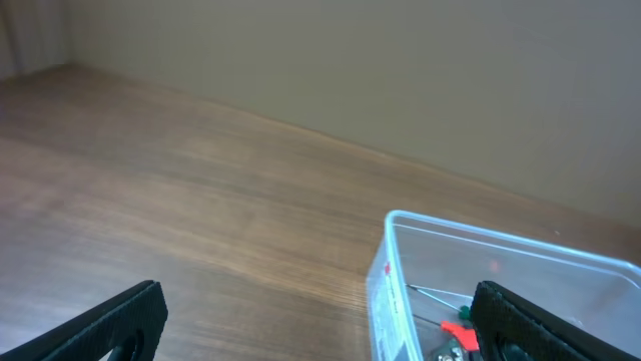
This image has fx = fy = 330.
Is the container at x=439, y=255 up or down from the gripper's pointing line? down
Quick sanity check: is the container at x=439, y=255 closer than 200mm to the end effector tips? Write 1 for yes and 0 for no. 0
